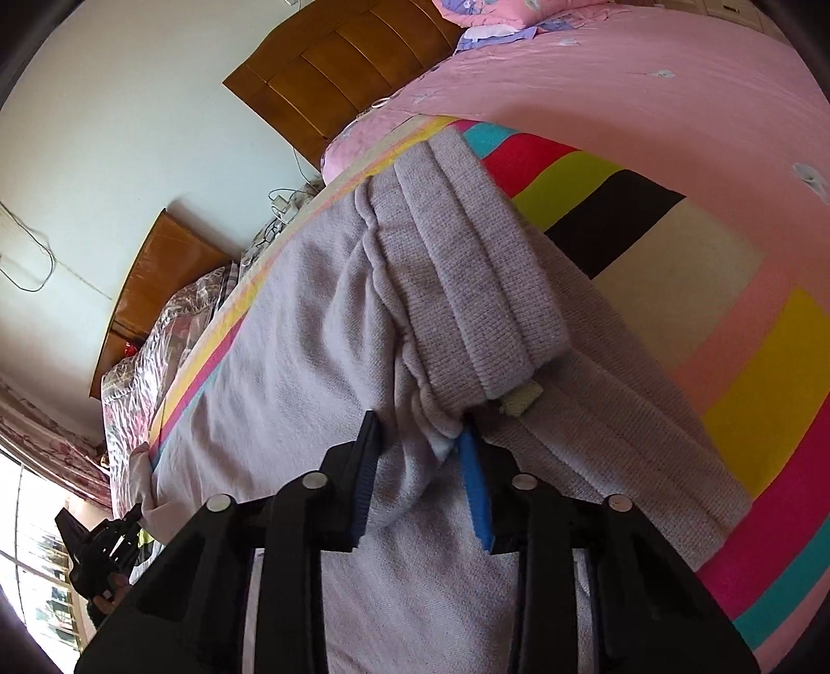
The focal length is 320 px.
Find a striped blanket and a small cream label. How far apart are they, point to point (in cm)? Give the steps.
Striped blanket: at (674, 258), depth ≈ 10.9 cm
Small cream label: at (524, 399), depth ≈ 10.6 cm
Difference across the image ≈ 10.1 cm
Depth difference = 10.9 − 10.6 = 0.3 cm
Straight-line distance = √(difference across the image² + depth difference²) = √(10.1² + 0.3²) = 10.1 cm
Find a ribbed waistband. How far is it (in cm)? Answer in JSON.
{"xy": [467, 270], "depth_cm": 10.9}
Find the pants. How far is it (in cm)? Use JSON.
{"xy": [310, 363], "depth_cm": 15.0}
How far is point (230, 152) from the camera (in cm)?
105.8
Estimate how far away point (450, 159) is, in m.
0.126
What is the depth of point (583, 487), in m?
0.091
